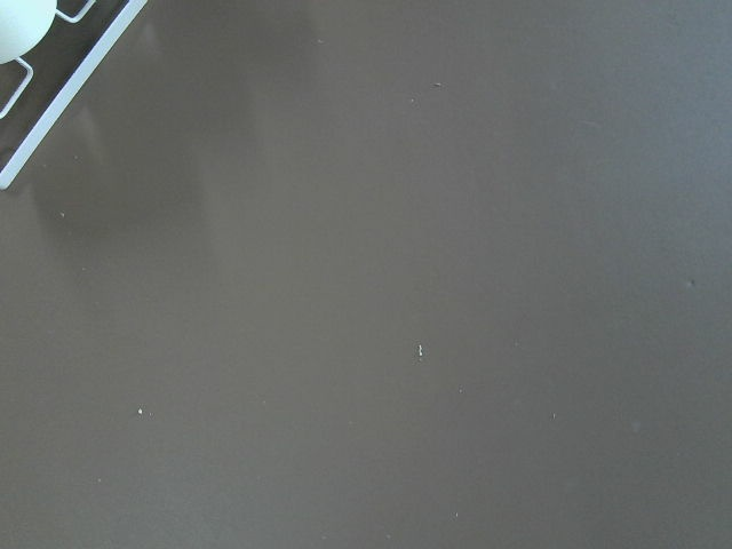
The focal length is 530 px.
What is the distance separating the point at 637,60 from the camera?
38.3cm

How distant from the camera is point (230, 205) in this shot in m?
0.384

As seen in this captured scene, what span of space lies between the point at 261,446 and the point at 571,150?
31.1cm

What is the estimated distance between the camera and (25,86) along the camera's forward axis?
14.82 inches

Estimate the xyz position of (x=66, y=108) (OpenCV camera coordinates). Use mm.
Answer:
(-216, -122, 382)

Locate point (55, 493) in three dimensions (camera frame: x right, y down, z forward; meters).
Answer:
(-0.228, 0.158, 0.388)

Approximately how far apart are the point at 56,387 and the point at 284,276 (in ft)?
0.605

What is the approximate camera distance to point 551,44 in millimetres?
383

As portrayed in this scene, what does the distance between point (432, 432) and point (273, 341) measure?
0.438 feet

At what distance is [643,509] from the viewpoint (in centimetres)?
39.0

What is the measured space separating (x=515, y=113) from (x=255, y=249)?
0.694 ft

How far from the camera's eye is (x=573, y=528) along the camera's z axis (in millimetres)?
390

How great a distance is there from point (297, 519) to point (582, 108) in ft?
1.194

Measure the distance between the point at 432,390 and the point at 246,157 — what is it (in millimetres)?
216

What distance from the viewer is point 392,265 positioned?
38.6 centimetres

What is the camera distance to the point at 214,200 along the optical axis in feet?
1.260

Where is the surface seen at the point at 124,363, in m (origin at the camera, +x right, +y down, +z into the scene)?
(-0.176, 0.062, 0.386)

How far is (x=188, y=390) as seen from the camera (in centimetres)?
38.7
